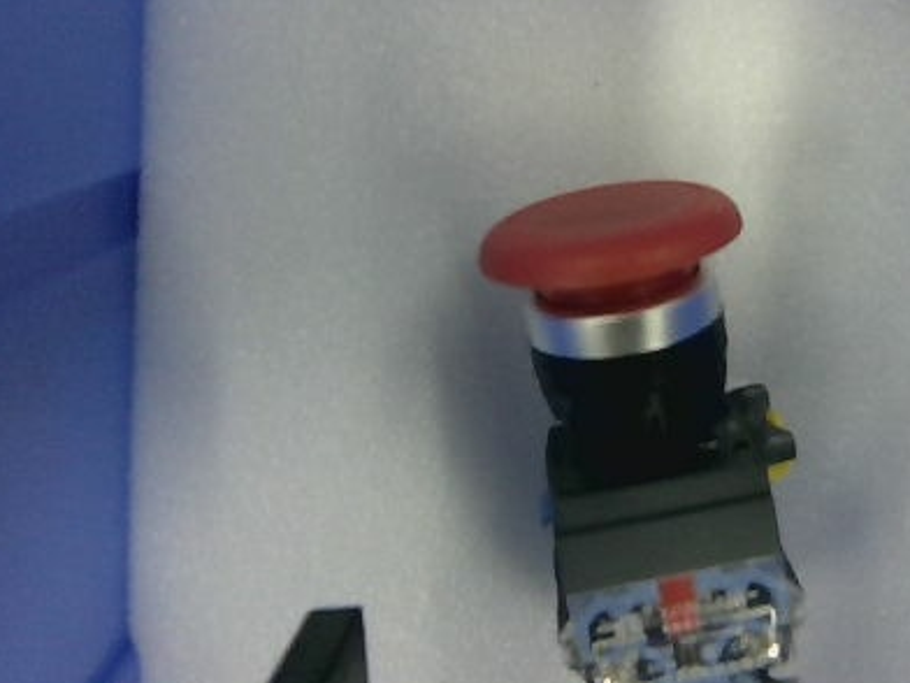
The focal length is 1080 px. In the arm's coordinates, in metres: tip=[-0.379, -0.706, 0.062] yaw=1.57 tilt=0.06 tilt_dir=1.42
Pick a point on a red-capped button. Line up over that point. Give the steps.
Red-capped button: pixel (611, 247)
Going straight down, the gripper lands at: (687, 623)
Gap right in the image: about -0.011 m
Gap up in the image: about 0.057 m
Image right, in the arm's axes = (cos(yaw), sin(yaw)) = (cos(1.57), sin(1.57)) = (0.001, 1.000)
Image up, in the arm's axes = (-sin(yaw), cos(yaw)) = (-1.000, 0.001)
Move = gap right * image right + gap up * image up = -0.011 * (0.001, 1.000) + 0.057 * (-1.000, 0.001) = (-0.057, -0.011) m
Target = tip + move = (-0.379, -0.706) + (-0.057, -0.011) = (-0.436, -0.717) m
Length of the move = sqrt((-0.057)^2 + (-0.011)^2) = 0.058 m
Lined up to begin with (within 0.02 m)? 0.058 >= 0.02, so no
